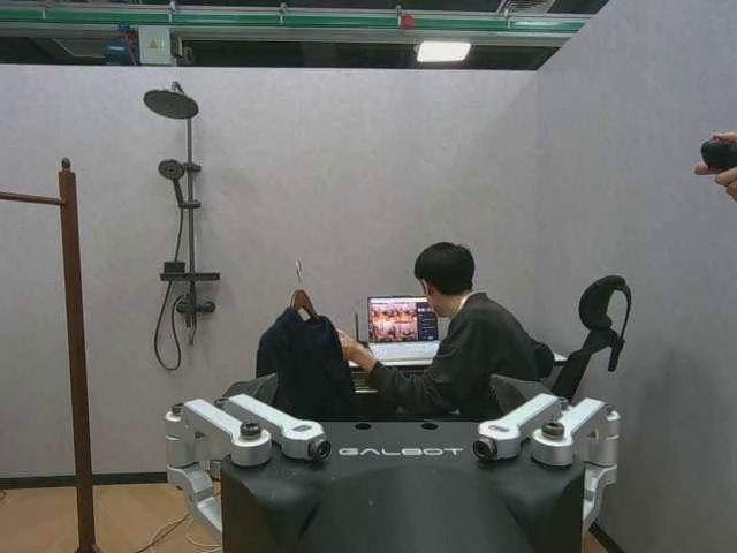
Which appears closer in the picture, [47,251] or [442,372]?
[442,372]

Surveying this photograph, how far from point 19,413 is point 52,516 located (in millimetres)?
599

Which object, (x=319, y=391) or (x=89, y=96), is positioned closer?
(x=319, y=391)

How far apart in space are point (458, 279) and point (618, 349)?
20.14 inches

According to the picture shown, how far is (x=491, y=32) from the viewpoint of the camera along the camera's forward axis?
13.137 ft

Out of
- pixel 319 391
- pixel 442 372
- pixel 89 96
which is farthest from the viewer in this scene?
pixel 89 96

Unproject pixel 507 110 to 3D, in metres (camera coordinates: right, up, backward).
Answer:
(0.764, 0.901, -2.388)

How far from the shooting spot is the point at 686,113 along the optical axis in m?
1.363

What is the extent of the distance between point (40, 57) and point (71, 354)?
442.9 centimetres

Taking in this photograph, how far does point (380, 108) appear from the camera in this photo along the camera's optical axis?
235.9 cm

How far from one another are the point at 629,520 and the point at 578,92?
174.9 cm

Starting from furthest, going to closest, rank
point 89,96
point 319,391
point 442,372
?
point 89,96 > point 442,372 > point 319,391

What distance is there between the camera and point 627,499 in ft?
5.501

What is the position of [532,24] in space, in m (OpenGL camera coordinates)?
(1.522, 2.293, -4.026)

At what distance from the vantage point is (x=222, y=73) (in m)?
2.310

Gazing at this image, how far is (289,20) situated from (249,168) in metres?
2.304

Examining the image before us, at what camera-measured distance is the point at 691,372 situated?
53.70 inches

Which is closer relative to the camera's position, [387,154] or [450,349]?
[450,349]

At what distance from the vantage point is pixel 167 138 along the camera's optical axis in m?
2.317

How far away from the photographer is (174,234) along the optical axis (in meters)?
2.343

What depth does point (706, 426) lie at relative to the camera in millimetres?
1314

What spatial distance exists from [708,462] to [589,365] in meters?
0.609

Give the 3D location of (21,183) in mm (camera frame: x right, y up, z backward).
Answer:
(-1761, 491, -2295)
